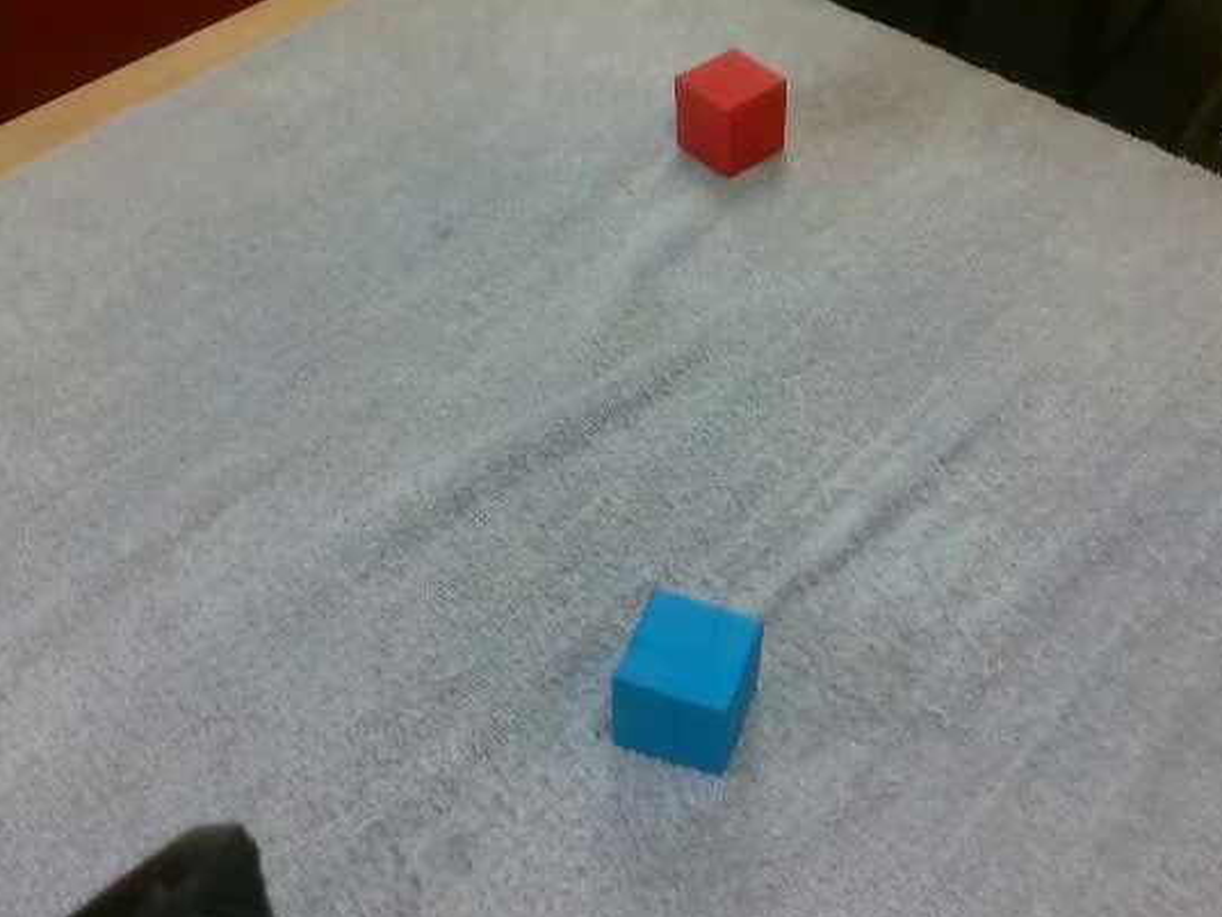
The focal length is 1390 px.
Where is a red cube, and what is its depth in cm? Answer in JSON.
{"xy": [730, 110], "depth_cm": 60.6}
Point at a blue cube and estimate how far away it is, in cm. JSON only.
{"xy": [687, 680], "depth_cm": 41.3}
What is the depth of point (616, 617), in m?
0.471
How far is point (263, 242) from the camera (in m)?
0.588
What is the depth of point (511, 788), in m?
0.429
